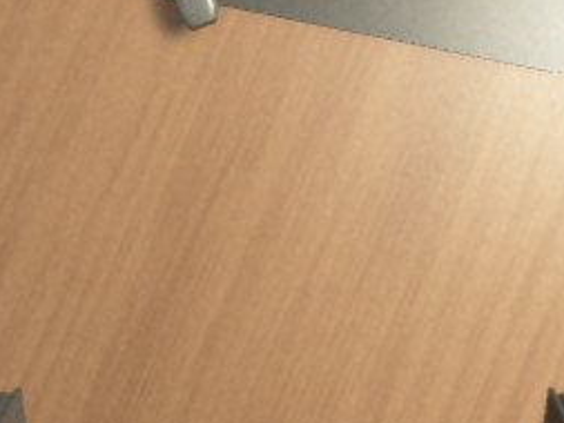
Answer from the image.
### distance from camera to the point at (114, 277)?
approx. 39.4 centimetres

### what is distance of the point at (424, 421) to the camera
approx. 39.6 centimetres

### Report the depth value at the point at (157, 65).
approx. 38.9 centimetres

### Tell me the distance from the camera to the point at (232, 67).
approx. 38.9 centimetres

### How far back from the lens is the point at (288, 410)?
approx. 39.6 centimetres

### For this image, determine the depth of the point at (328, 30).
approx. 38.8 centimetres

